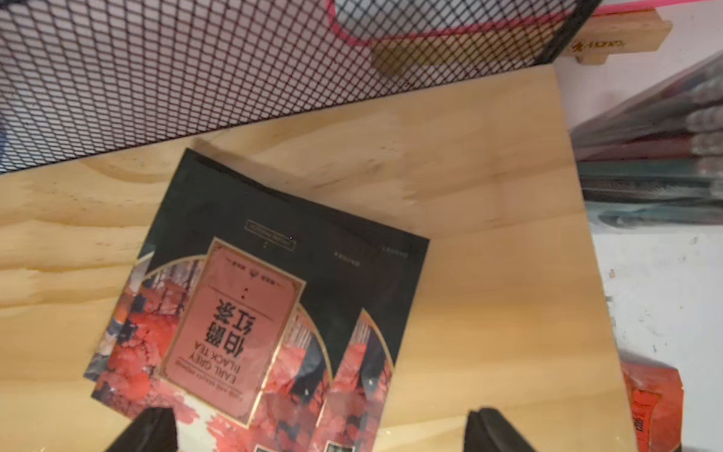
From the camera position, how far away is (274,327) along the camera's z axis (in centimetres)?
15.1

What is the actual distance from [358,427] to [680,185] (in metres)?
0.152

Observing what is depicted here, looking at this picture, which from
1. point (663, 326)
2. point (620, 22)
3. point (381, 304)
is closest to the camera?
point (381, 304)

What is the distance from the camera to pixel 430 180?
16.0 cm

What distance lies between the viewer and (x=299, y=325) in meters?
0.151

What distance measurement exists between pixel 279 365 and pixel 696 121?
0.562 feet

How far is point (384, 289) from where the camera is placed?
0.504 ft

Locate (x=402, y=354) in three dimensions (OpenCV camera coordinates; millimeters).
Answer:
(14, 44, 156)

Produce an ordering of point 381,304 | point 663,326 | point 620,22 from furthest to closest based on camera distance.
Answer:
point 663,326
point 620,22
point 381,304

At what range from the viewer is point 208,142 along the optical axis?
0.545ft

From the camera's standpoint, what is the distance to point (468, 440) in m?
0.100

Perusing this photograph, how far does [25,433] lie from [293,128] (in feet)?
0.515

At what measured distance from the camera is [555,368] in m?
0.156

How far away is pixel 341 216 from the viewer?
156 mm

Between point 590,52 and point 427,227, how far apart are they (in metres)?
0.214

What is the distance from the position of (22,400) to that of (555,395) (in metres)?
0.206

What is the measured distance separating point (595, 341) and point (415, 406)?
0.224 feet

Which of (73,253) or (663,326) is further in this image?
(663,326)

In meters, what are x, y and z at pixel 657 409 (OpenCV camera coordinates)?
(0.203, 0.117, 0.306)

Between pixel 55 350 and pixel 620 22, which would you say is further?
pixel 620 22

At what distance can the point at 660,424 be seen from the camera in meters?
0.308

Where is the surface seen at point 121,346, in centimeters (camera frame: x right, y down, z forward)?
(-9.5, 4.4, 15.6)
